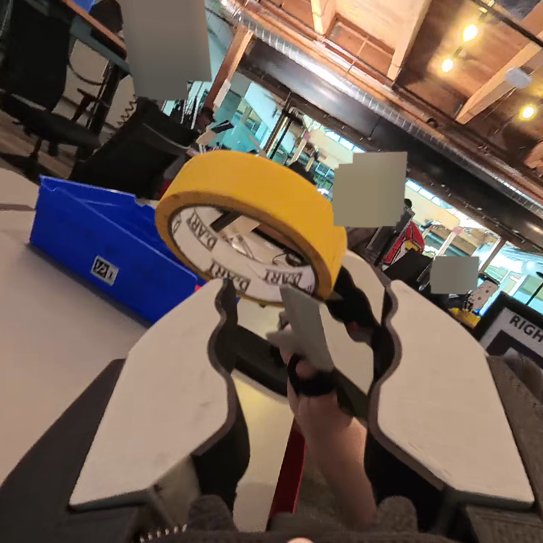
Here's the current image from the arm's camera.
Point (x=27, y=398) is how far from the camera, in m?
0.338
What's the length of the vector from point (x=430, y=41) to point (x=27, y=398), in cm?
588.7
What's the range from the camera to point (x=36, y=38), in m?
2.709
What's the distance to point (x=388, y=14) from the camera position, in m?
4.973
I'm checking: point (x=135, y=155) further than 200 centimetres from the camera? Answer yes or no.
No
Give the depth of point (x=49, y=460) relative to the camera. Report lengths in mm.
68
